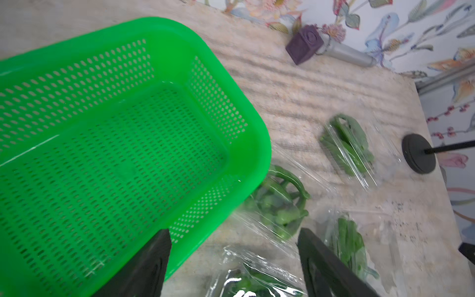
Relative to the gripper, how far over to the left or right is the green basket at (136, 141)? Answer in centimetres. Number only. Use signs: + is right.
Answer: -16.1
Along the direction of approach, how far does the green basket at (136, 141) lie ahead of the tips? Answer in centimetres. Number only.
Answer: 18.2
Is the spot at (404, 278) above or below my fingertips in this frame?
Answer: below
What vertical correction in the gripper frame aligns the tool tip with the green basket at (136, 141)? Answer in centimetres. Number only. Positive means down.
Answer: 3.0
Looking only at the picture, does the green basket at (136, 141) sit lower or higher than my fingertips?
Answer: higher
